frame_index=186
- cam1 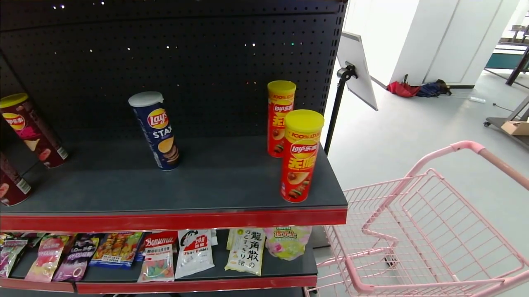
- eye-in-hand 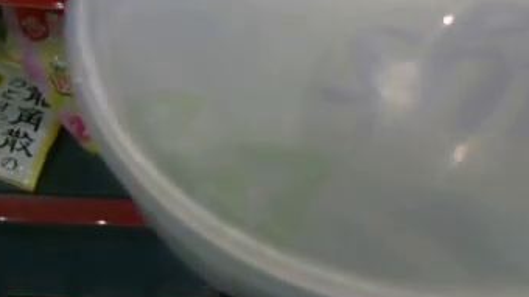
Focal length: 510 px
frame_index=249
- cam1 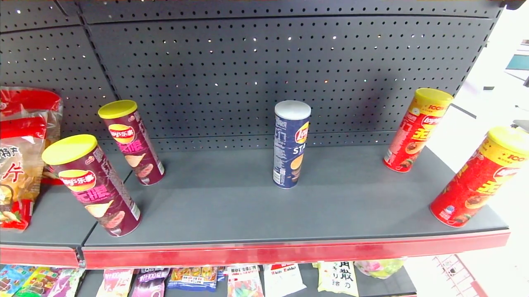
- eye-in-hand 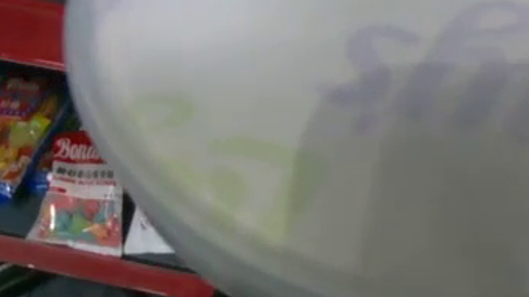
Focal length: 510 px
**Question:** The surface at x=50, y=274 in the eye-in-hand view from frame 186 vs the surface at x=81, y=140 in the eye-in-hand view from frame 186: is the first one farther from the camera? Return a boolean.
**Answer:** true

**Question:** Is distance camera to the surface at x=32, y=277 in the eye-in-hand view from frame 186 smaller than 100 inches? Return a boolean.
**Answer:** true

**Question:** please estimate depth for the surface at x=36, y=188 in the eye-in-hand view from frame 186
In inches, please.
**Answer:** 29.0

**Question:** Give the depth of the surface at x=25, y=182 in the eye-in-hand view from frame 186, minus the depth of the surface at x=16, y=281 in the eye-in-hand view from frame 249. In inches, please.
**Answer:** -14.6

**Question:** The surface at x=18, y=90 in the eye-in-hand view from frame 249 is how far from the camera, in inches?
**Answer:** 32.7

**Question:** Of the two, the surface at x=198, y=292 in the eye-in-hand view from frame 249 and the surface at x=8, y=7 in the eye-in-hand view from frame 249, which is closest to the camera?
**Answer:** surface at x=8, y=7 in the eye-in-hand view from frame 249

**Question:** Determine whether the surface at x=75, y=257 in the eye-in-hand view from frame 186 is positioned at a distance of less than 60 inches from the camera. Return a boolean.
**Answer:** true

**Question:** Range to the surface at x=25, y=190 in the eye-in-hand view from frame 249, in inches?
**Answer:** 29.8

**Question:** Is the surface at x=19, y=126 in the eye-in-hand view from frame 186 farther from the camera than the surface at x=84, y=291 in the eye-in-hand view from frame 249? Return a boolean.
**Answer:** false

